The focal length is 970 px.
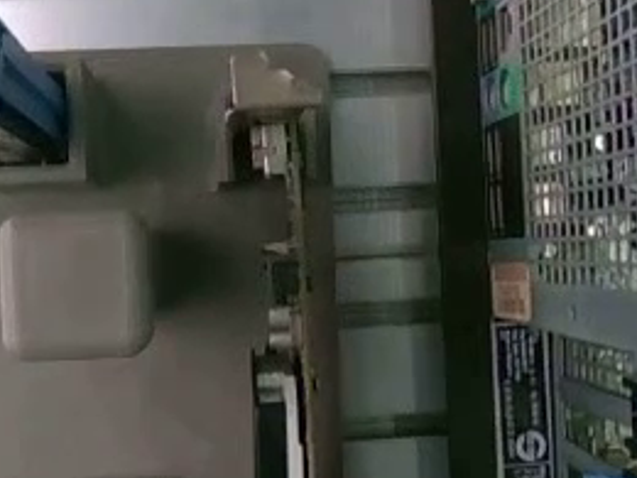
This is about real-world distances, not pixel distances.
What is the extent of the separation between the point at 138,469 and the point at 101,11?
158 millimetres

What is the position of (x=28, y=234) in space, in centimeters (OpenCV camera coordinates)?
(-5.7, -0.1, 18.5)

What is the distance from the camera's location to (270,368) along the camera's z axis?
0.855 ft

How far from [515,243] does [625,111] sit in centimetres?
8.6

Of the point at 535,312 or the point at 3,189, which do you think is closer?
the point at 535,312

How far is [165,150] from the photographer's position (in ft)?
1.073

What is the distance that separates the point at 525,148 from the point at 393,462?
122 millimetres

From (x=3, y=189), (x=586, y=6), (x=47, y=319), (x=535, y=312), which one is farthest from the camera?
(x=3, y=189)

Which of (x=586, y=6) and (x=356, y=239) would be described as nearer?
(x=586, y=6)

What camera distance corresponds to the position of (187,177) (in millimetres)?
327

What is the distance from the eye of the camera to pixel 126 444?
324mm

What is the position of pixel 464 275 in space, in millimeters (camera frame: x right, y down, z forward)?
(48, 13, 325)

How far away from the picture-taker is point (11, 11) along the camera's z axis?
1.080 ft

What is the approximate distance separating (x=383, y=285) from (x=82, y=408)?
0.368 feet

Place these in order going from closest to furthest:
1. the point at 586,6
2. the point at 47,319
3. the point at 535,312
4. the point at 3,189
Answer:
1. the point at 47,319
2. the point at 586,6
3. the point at 535,312
4. the point at 3,189

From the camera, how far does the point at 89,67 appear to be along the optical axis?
0.325 meters

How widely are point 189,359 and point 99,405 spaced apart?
3.5 centimetres

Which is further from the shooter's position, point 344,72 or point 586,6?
point 344,72

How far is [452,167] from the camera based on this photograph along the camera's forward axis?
0.324m

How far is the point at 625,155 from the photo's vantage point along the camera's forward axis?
0.218 metres

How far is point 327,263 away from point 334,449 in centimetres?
6.5

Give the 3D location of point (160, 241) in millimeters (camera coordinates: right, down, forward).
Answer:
(-54, 1, 327)

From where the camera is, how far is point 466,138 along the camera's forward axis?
12.77 inches
